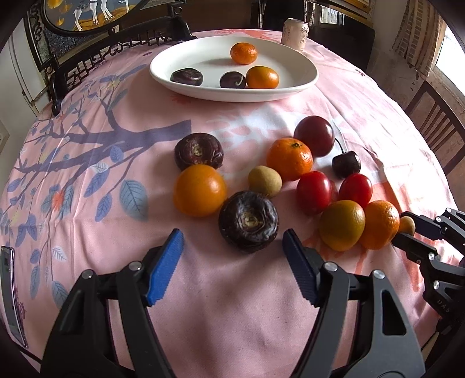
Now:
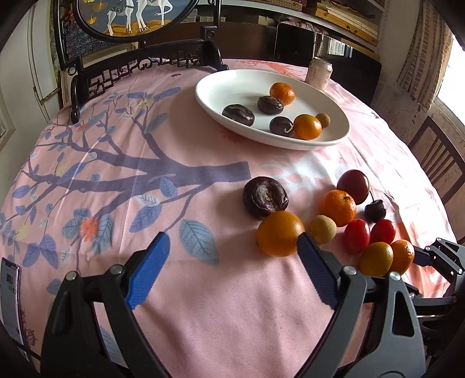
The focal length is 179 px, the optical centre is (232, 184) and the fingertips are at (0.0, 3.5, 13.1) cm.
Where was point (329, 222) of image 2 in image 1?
[267, 172]
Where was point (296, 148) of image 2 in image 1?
[247, 100]
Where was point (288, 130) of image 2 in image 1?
[239, 83]
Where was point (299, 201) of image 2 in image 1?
[243, 154]
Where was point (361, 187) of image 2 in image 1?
[322, 136]
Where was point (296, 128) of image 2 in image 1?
[248, 81]
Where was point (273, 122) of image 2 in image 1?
[223, 78]
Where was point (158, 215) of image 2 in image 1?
[105, 179]
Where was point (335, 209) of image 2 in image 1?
[280, 158]
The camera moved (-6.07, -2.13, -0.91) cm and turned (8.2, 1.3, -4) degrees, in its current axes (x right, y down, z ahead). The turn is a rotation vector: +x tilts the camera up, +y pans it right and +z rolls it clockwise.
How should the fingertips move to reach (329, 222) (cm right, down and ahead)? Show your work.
In image 1: (267, 172)
Lens distortion: too large to triangulate
Depth ≈ 13.6 cm
Right of the camera ≈ 8.3 cm
Down from the camera ≈ 3.2 cm
Offset = (right, down, depth) - fingertips = (8.3, 3.2, 13.6) - (0.0, 3.5, 13.1) = (8.3, -0.3, 0.5) cm
Would the fingertips close on that exact spot? no
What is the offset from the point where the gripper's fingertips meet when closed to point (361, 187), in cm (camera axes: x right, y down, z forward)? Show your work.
In image 1: (322, 136)
Lens distortion: too large to triangulate
Depth ≈ 15.4 cm
Right of the camera ≈ 13.6 cm
Down from the camera ≈ 0.4 cm
Offset = (right, down, depth) - fingertips = (13.6, 0.4, 15.4) - (0.0, 3.5, 13.1) = (13.6, -3.1, 2.3) cm
Would the fingertips close on that exact spot? no
